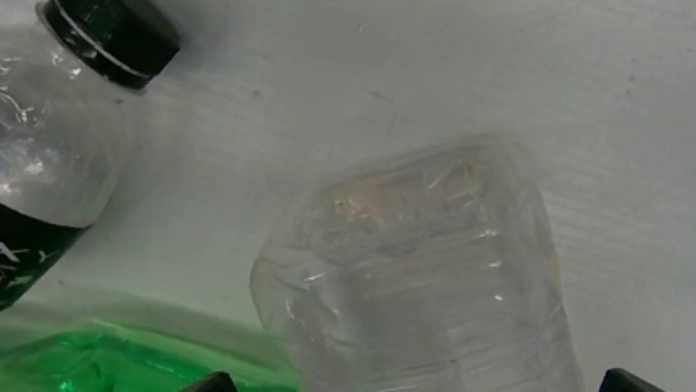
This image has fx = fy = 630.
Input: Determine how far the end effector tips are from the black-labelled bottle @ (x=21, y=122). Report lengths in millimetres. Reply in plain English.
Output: It's 124 millimetres.
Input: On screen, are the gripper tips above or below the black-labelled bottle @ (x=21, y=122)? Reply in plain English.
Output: The gripper tips appear below the black-labelled bottle @ (x=21, y=122) in the 2D image.
